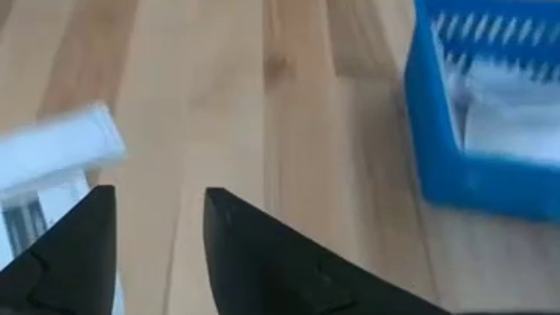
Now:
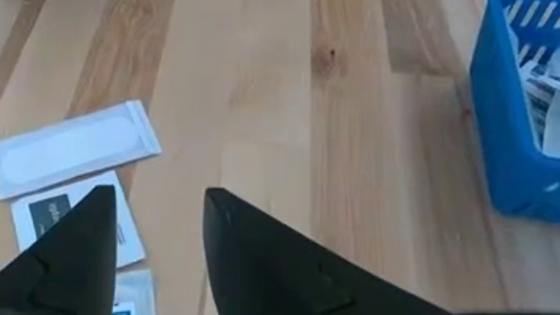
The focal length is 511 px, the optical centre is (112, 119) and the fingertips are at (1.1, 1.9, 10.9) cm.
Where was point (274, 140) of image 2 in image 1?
[232, 141]
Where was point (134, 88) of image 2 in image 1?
[99, 93]
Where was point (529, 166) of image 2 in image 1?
[452, 162]
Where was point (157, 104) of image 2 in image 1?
[122, 108]
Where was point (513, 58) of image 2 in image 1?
[439, 66]
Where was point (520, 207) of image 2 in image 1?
[445, 197]
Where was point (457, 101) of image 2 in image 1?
[393, 102]
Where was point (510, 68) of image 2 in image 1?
[436, 74]
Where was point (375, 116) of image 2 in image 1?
[322, 117]
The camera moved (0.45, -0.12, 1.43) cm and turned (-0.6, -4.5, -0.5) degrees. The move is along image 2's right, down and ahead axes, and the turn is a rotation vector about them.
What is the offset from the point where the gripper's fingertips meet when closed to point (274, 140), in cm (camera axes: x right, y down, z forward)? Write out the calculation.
Same point in image 1: (232, 141)
Lens distortion: small
Corrected for the turn = (232, 141) rotated by (0.6, 4.5, 0.5) degrees = (275, 137)
Shift in y = 137 - 140 = -3 px, too small to triangulate
Depth by eye ≈ 26.7 cm
Right of the camera = (x - centre x) * depth / focal length = (274 - 112) * 26.7 / 511 = 8.5 cm
Down from the camera = (y - centre y) * depth / focal length = (140 - 119) * 26.7 / 511 = 1.1 cm
From the fingertips = (right, down, depth) - fingertips = (8.5, 1.1, 26.7) - (1.1, 1.9, 10.9) = (7.4, -0.8, 15.8) cm
If I closed now, would that point be between the fingertips? no
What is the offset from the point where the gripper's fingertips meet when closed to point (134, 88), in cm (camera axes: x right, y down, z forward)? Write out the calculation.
Same point in image 1: (99, 93)
Lens distortion: small
Corrected for the turn = (99, 93) rotated by (0.6, 4.5, 0.5) degrees = (139, 88)
Shift in x = 139 - 134 = 5 px, too small to triangulate
Depth by eye ≈ 29.9 cm
Right of the camera = (x - centre x) * depth / focal length = (134 - 112) * 29.9 / 511 = 1.3 cm
Down from the camera = (y - centre y) * depth / focal length = (88 - 119) * 29.9 / 511 = -1.8 cm
From the fingertips = (right, down, depth) - fingertips = (1.3, -1.8, 29.9) - (1.1, 1.9, 10.9) = (0.2, -3.7, 19.0) cm
If I closed now, would that point be between the fingertips? no
